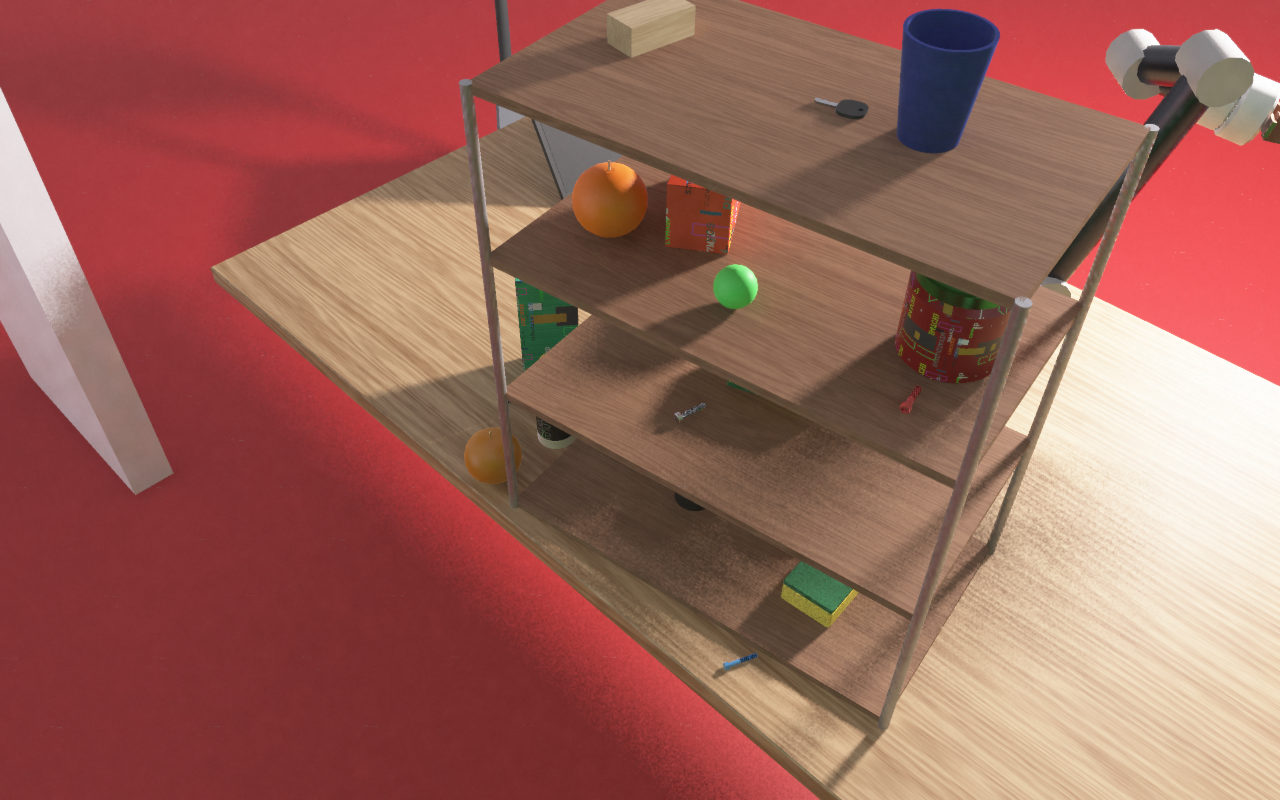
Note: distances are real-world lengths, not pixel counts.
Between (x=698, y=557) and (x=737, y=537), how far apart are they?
0.06 m

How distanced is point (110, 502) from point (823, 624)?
5.352 ft

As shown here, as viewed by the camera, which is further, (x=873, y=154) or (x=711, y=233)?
(x=711, y=233)

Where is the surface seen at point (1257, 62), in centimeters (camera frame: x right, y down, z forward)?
(204.1, -111.5, 355.0)

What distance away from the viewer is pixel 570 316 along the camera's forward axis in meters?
1.34

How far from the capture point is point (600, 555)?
4.059 ft

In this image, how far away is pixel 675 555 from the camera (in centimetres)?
122.7

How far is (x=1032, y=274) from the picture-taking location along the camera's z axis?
2.369 ft

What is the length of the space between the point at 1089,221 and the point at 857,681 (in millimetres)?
651

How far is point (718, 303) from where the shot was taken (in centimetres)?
98.2

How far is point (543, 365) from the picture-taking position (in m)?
1.19

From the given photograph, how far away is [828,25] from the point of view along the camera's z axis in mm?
3721

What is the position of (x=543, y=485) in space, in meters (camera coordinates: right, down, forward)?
(-0.117, 0.104, 1.301)

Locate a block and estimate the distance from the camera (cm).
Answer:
(650,25), 92.9 cm

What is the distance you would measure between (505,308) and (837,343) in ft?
2.35

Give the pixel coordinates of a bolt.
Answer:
(910,400)

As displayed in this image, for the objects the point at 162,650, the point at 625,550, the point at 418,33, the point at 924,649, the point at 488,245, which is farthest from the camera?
the point at 418,33

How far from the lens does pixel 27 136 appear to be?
3.17 meters

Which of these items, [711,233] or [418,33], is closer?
[711,233]
